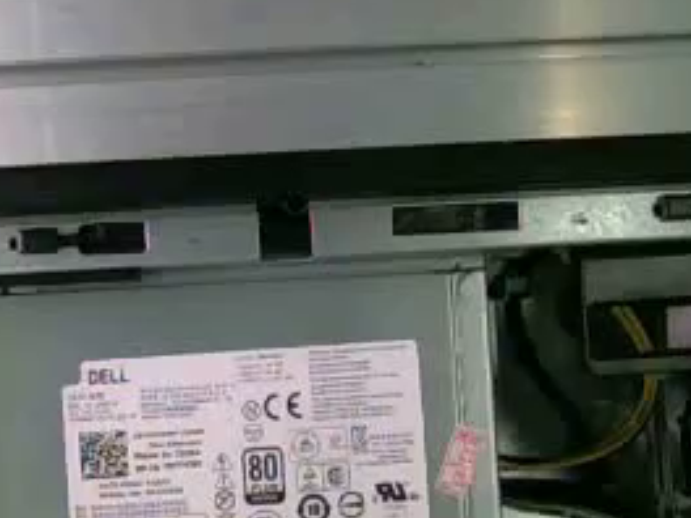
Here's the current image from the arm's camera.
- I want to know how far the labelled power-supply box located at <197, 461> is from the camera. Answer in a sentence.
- The distance from the camera to the labelled power-supply box located at <197, 461> is 21.9 centimeters.
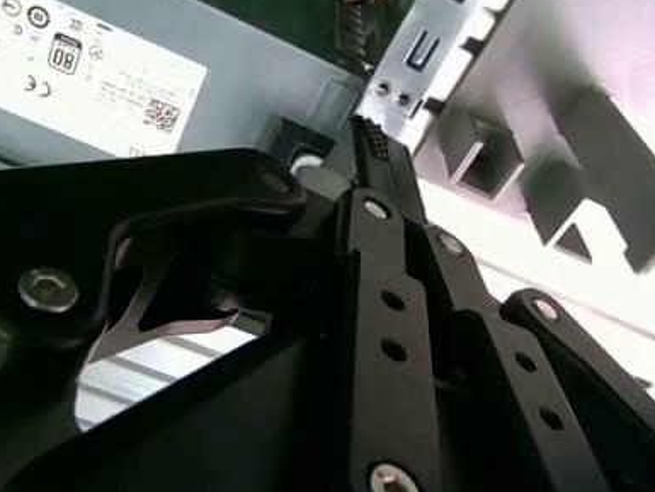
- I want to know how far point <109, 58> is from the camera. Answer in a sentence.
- The distance from the camera to point <109, 58> is 20.5 centimeters.
